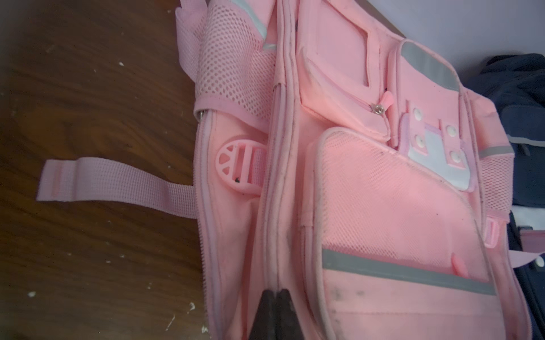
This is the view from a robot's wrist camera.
Camera's-eye view: which sideways move, right or left, would risk hitting the grey strip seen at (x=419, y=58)?
Answer: right
Relative to the grey strip, is the camera's pointing error a rightward one?
Answer: no
